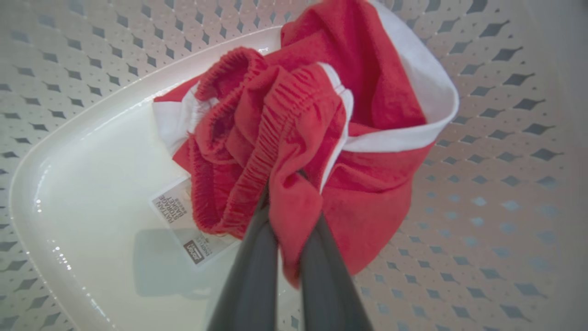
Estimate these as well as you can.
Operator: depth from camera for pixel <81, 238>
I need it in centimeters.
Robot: 15.8 centimeters.
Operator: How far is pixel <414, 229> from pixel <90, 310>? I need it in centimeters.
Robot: 23.4 centimeters.
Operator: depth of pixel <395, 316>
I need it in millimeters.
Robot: 122 millimeters.
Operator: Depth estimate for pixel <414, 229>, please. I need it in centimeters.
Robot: 14.7 centimeters.
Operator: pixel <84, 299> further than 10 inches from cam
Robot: Nope.
